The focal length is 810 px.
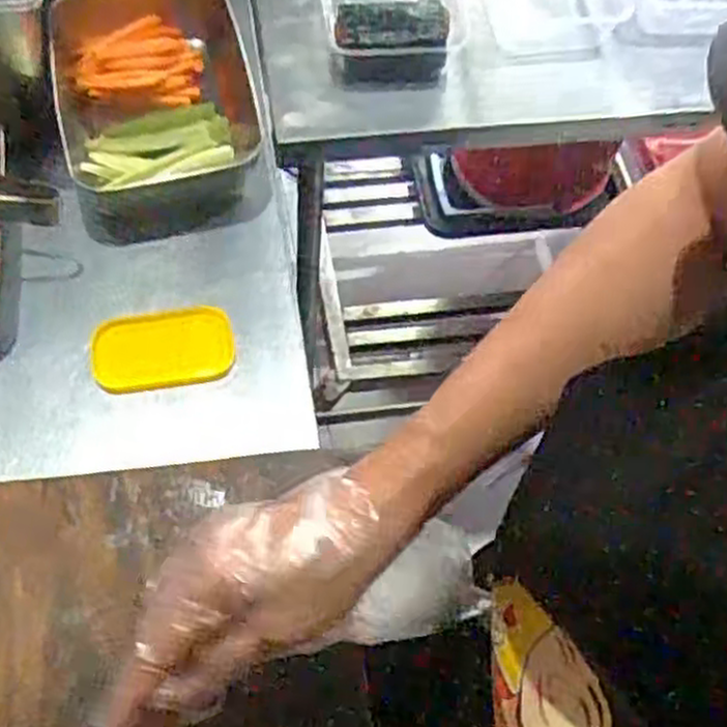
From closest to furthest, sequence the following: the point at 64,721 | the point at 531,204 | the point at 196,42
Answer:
the point at 64,721 < the point at 196,42 < the point at 531,204

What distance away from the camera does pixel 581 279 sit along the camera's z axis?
1.196 ft

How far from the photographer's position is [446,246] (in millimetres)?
1733

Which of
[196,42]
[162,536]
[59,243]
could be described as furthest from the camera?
[196,42]

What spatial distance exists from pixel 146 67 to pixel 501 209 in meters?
0.89

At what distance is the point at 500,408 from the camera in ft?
1.16

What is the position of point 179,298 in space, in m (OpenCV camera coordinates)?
(-0.143, -0.049, 0.623)

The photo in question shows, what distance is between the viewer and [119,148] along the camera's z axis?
0.68 metres

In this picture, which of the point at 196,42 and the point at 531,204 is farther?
the point at 531,204

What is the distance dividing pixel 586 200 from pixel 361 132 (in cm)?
86.1

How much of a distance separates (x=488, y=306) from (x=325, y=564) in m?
1.14

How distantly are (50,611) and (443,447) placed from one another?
0.25m

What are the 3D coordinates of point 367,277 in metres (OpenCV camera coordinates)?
(0.004, -0.179, 1.751)

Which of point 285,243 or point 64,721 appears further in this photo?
point 285,243

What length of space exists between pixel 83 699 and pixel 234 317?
301 mm

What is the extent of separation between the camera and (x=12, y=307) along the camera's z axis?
1.981 feet

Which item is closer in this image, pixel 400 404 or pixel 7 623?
pixel 7 623

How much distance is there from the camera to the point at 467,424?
35.2 centimetres

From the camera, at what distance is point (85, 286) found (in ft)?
2.06

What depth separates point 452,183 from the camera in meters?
1.46

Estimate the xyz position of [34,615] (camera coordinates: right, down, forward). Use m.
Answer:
(-0.188, 0.144, 0.436)

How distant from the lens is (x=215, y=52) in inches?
31.86

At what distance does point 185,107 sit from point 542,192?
888mm
